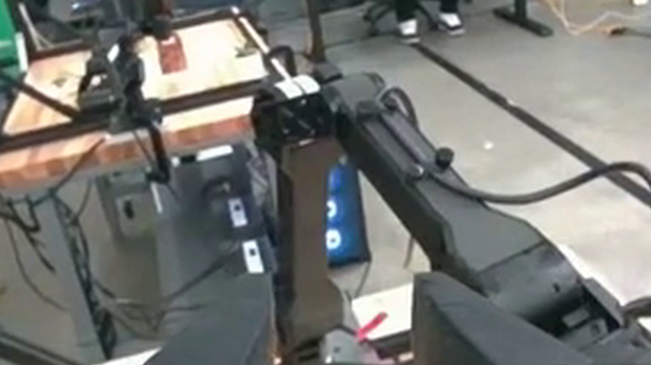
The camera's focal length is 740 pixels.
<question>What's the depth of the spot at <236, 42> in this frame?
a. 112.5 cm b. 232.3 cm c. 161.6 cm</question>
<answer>b</answer>
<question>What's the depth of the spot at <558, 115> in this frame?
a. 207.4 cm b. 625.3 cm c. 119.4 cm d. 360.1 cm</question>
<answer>d</answer>
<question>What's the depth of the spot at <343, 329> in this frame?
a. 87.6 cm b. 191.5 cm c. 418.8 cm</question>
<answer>a</answer>
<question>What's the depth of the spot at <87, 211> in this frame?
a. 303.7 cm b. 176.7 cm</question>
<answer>a</answer>
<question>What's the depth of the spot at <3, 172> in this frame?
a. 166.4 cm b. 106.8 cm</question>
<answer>a</answer>
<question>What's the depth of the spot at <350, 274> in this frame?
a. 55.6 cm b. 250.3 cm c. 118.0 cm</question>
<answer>b</answer>
